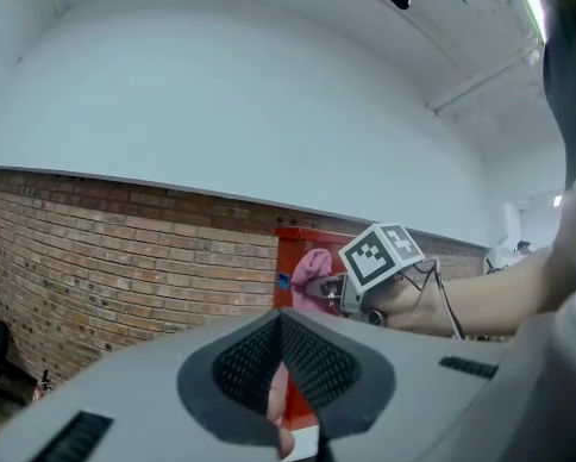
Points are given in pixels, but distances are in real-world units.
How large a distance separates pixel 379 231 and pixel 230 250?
72.1 cm

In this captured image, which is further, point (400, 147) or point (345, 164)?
point (400, 147)

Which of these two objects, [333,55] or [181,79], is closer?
[181,79]

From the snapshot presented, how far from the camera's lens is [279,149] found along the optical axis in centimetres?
81.0

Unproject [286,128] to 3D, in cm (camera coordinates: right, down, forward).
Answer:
(-0.6, -52.0, 82.9)

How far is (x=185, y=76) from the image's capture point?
0.66 meters

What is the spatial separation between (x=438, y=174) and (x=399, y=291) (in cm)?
169.6

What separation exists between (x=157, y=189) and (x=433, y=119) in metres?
2.45

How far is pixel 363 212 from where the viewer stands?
0.95 metres

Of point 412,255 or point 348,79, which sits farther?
point 348,79

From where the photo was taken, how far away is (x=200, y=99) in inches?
27.00

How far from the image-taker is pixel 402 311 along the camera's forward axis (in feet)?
0.66

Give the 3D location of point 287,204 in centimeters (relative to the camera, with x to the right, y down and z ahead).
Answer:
(-0.2, -12.1, 81.0)

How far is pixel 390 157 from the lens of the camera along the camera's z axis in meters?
1.07

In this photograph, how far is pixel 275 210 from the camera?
904mm

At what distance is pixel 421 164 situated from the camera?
120.2cm

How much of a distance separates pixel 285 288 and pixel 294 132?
76.2cm

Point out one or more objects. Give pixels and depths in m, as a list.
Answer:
- box [294, 258]: 0.406 m
